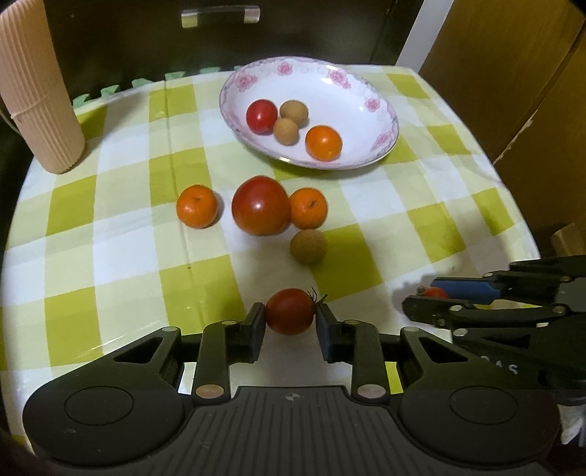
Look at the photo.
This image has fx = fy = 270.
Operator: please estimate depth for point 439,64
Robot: Point 439,64 sits about 67.1 cm away.
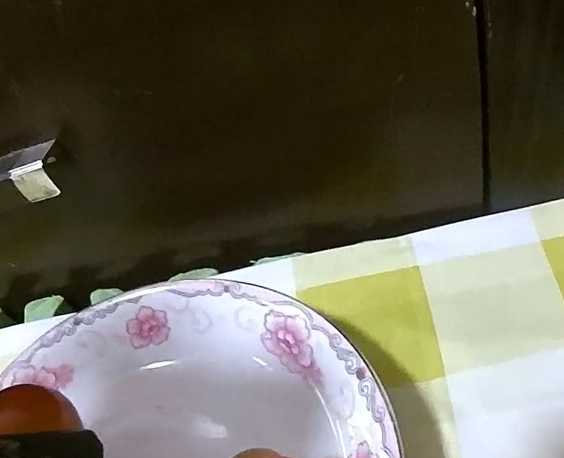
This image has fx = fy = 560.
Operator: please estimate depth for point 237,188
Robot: Point 237,188 sits about 25.0 cm away.
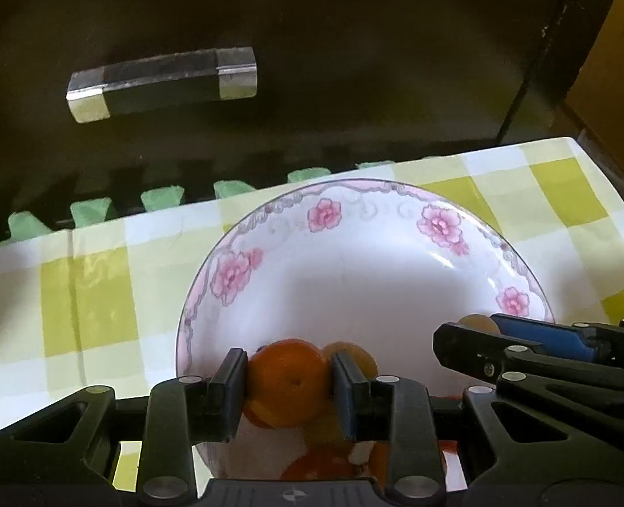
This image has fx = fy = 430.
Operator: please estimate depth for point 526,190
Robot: Point 526,190 sits about 27.5 cm away.
